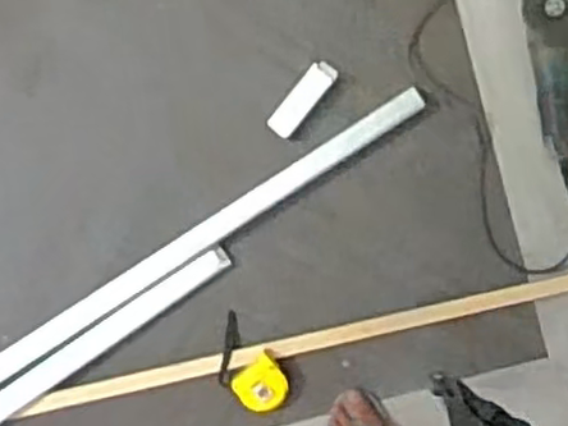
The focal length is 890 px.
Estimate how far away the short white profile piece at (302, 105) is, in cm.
141.6
